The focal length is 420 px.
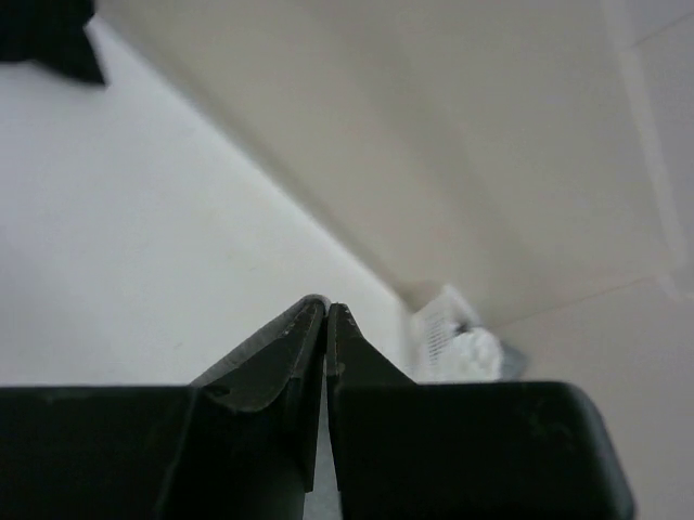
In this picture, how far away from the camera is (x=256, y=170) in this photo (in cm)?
71.6

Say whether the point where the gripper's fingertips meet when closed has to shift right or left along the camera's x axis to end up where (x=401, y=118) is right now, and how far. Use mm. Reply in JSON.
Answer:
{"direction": "right", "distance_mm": 103}

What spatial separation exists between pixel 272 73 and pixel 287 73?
0.023 metres

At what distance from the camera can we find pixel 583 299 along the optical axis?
3.194 ft

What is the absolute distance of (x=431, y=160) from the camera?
0.717 meters

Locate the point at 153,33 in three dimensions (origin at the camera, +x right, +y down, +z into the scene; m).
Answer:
(-0.261, -0.328, 0.589)

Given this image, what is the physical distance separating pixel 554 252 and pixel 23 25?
909 mm

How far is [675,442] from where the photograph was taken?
742 millimetres

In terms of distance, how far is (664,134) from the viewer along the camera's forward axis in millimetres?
653

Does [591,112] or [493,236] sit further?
[493,236]

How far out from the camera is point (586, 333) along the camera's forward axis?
0.941m

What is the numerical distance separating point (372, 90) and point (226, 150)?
0.805ft

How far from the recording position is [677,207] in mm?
754

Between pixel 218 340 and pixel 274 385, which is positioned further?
pixel 218 340

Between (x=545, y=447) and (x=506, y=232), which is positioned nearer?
(x=545, y=447)

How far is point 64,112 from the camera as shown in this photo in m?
0.460

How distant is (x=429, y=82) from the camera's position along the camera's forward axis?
2.023 ft

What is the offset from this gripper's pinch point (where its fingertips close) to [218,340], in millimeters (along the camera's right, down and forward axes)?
(-140, 74, 360)

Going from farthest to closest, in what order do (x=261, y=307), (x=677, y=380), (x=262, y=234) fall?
(x=677, y=380) → (x=262, y=234) → (x=261, y=307)

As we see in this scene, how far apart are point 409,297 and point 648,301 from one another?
19.86 inches

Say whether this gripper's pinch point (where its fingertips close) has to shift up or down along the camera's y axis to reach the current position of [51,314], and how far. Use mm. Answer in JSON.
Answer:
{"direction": "down", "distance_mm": 26}

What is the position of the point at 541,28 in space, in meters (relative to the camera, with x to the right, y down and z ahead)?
(0.268, -0.314, 0.552)

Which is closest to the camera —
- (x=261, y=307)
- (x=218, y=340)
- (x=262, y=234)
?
(x=218, y=340)

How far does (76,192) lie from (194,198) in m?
0.158

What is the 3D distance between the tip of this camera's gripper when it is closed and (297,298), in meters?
0.525

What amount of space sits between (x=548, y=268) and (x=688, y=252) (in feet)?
0.836

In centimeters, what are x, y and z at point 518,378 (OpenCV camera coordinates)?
(42.3, 26.5, 98.9)
